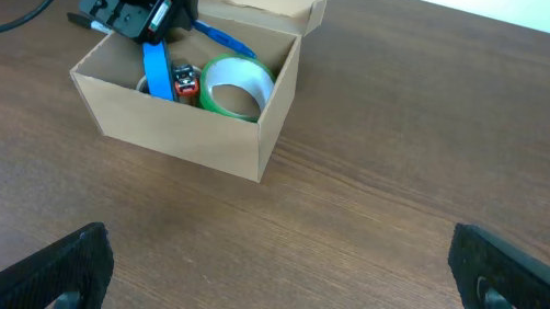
end effector tip to the pen at (x=224, y=37) distance ... 33.4cm.
fingertip distance (the green tape roll at (x=235, y=87)) ... 36.4cm.
